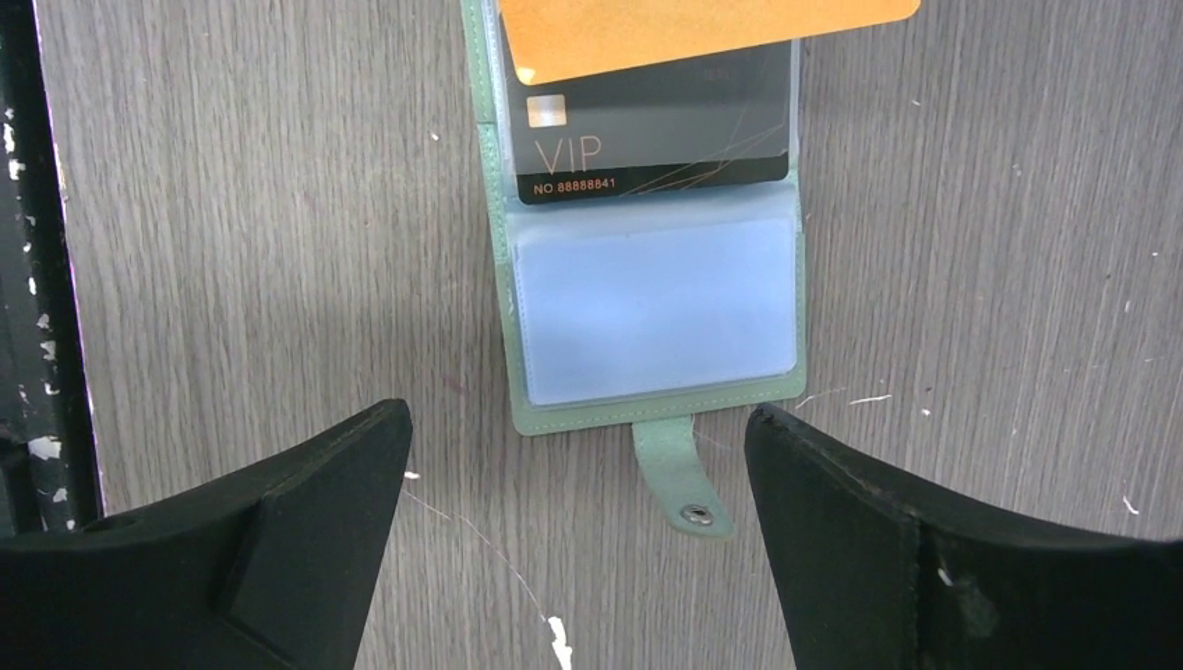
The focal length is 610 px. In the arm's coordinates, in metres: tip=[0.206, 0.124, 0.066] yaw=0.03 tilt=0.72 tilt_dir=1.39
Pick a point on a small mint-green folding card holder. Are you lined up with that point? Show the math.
Small mint-green folding card holder: at (650, 279)
Going straight down, the gripper lands at: (547, 372)
Offset right in the image ~ 0.034 m
Offset up in the image ~ 0.030 m
Image right, in the arm's axes = (cos(yaw), sin(yaw)) = (cos(0.03), sin(0.03)) = (1.000, 0.030)
Image up, in the arm's axes = (-sin(yaw), cos(yaw)) = (-0.030, 1.000)
Move = offset right * image right + offset up * image up = 0.034 * (1.000, 0.030) + 0.030 * (-0.030, 1.000) = (0.033, 0.031) m
New position = tip + move = (0.206, 0.124) + (0.033, 0.031) = (0.239, 0.155) m
Distance to move = sqrt(0.033**2 + 0.031**2) = 0.045 m
Lined up (within 0.02 m)? 0.045 >= 0.02, so no
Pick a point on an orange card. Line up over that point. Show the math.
Orange card: at (576, 38)
Going straight down, the gripper lands at: (547, 372)
Offset right in the image ~ 0.001 m
Offset up in the image ~ 0.086 m
Image right, in the arm's axes = (cos(yaw), sin(yaw)) = (cos(0.03), sin(0.03)) = (1.000, 0.030)
Image up, in the arm's axes = (-sin(yaw), cos(yaw)) = (-0.030, 1.000)
Move = offset right * image right + offset up * image up = 0.001 * (1.000, 0.030) + 0.086 * (-0.030, 1.000) = (-0.002, 0.086) m
New position = tip + move = (0.206, 0.124) + (-0.002, 0.086) = (0.204, 0.210) m
Distance to move = sqrt((-0.002)**2 + 0.086**2) = 0.086 m
Already lined up (within 0.02 m)? 0.086 >= 0.02, so no
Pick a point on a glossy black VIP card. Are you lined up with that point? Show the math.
Glossy black VIP card: at (667, 126)
Going straight down, the gripper lands at: (547, 372)
Offset right in the image ~ 0.036 m
Offset up in the image ~ 0.076 m
Image right, in the arm's axes = (cos(yaw), sin(yaw)) = (cos(0.03), sin(0.03)) = (1.000, 0.030)
Image up, in the arm's axes = (-sin(yaw), cos(yaw)) = (-0.030, 1.000)
Move = offset right * image right + offset up * image up = 0.036 * (1.000, 0.030) + 0.076 * (-0.030, 1.000) = (0.034, 0.077) m
New position = tip + move = (0.206, 0.124) + (0.034, 0.077) = (0.240, 0.201) m
Distance to move = sqrt(0.034**2 + 0.077**2) = 0.084 m
Lined up (within 0.02 m)? 0.084 >= 0.02, so no
